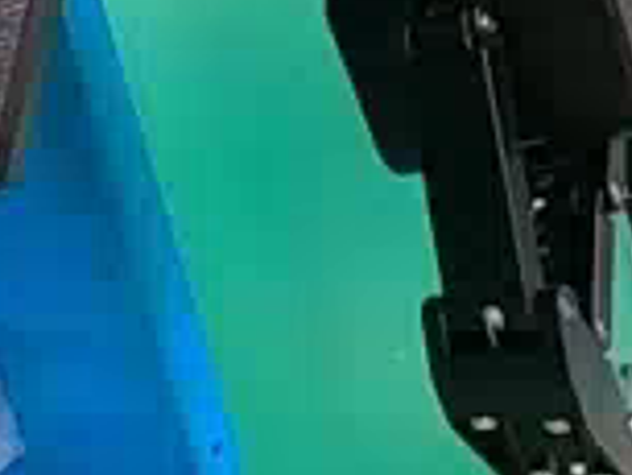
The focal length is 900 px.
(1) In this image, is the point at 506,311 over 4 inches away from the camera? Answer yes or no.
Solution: yes
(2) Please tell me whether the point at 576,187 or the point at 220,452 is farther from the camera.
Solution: point at 220,452
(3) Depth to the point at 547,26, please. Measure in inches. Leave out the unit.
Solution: 6.1
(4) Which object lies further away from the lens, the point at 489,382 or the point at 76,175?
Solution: point at 76,175
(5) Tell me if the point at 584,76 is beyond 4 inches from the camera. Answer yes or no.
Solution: yes
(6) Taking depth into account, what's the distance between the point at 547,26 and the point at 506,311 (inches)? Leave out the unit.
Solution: 1.9
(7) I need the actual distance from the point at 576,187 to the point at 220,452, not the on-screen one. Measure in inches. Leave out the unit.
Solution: 6.9
